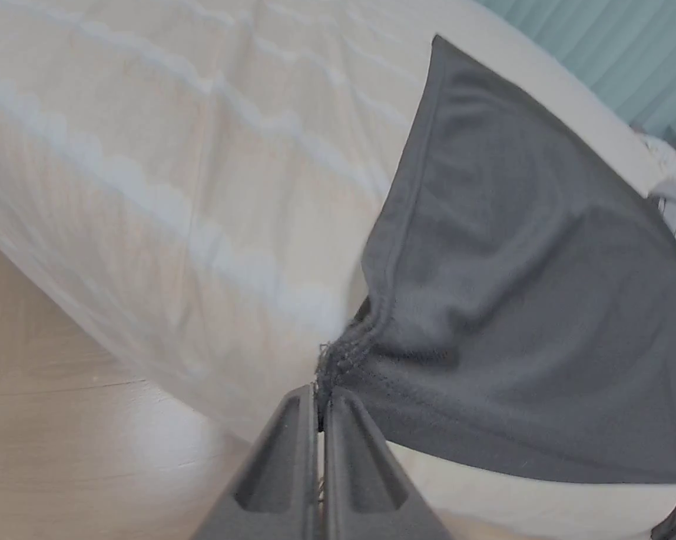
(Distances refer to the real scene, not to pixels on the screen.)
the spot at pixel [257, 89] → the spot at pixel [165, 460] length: 518 mm
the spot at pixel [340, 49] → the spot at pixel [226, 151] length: 153 mm
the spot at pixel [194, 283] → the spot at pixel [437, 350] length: 105 mm
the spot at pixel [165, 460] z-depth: 394 mm
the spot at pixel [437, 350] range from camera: 128 mm
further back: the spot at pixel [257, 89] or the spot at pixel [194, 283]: the spot at pixel [257, 89]
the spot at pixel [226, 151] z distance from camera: 132 mm
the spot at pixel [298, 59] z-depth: 184 mm
